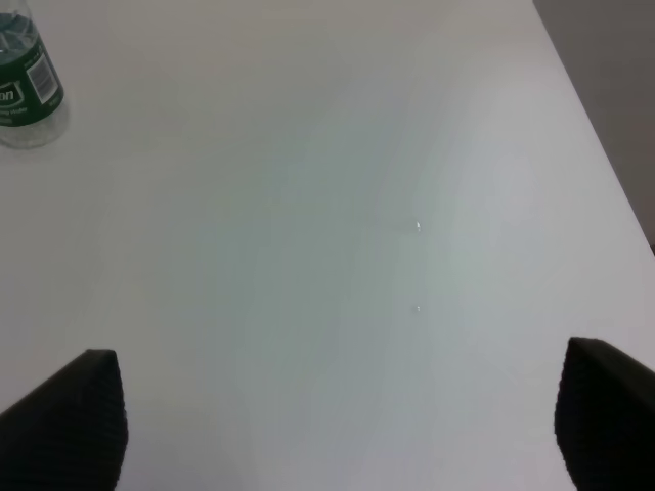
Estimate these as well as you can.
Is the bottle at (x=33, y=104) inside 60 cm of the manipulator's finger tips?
yes
